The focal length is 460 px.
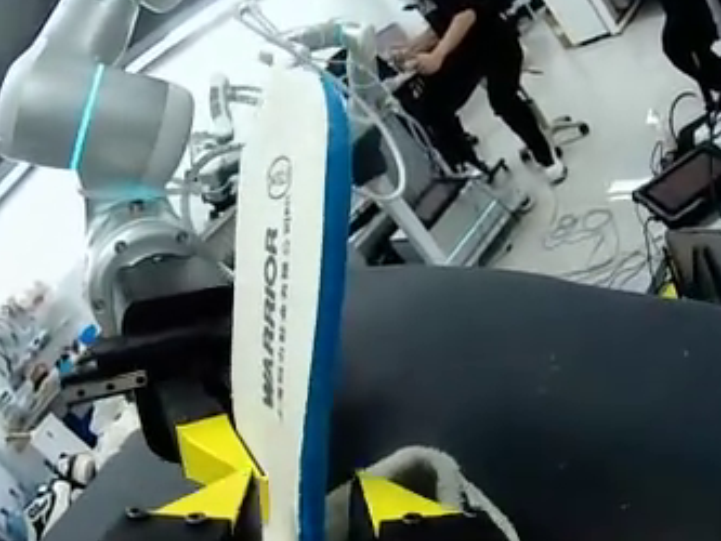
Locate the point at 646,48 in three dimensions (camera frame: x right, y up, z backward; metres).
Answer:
(1.960, 1.520, -2.383)

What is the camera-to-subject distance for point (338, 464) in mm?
255

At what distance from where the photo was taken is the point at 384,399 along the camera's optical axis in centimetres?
27.6

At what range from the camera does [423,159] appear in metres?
1.918

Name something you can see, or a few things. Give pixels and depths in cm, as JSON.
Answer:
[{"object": "insole", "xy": [284, 345], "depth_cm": 11.0}]

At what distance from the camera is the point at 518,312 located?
0.844 ft

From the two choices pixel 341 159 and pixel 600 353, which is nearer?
pixel 341 159

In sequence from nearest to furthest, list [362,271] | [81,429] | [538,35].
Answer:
[362,271], [81,429], [538,35]

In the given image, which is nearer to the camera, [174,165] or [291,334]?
[291,334]

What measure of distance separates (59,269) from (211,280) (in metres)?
4.532

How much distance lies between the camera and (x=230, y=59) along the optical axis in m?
4.190

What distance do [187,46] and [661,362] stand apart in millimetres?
4949

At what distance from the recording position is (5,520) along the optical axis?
2.485m

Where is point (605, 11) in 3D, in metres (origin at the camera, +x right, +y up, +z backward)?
(2.013, 2.096, -2.869)

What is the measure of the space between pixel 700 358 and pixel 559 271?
1.453 metres

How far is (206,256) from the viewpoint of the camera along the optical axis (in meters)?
0.278

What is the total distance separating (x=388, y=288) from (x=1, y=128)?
1.152 feet

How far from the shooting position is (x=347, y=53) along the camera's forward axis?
1627 millimetres
